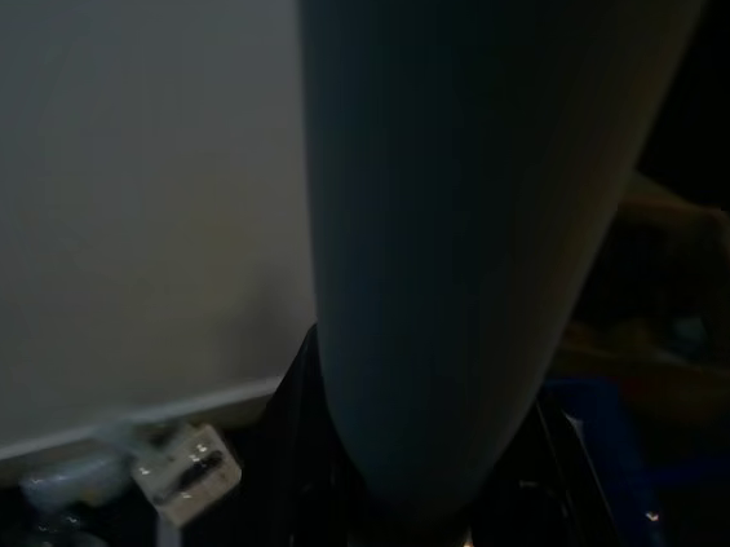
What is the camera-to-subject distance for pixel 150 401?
0.692m

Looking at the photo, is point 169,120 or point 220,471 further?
point 220,471

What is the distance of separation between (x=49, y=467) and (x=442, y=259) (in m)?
0.833

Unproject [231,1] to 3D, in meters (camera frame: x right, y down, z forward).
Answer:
(-0.085, -0.174, 0.336)

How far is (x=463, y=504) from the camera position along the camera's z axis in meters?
0.071

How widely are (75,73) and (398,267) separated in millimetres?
378

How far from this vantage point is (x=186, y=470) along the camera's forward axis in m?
0.708

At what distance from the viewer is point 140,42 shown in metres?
0.343

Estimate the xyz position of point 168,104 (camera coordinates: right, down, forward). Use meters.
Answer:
(-0.142, -0.123, 0.381)

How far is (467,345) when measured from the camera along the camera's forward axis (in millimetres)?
57

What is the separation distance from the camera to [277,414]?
0.228 feet

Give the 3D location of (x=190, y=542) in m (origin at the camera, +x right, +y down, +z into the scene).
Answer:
(-0.229, 0.354, 0.694)

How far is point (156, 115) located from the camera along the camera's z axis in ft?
1.267

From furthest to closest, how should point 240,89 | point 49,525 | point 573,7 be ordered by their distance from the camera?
point 49,525, point 240,89, point 573,7

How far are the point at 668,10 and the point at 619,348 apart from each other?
3.017ft

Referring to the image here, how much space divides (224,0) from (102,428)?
58.0 centimetres

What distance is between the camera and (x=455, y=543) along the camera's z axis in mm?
79

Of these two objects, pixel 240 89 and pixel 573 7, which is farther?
pixel 240 89

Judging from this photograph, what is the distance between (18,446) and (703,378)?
0.952 m

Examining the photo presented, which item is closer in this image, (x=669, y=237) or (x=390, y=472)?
(x=390, y=472)

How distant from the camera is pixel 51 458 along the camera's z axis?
0.708 meters

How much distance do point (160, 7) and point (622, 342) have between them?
818 millimetres

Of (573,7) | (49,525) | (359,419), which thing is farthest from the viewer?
(49,525)
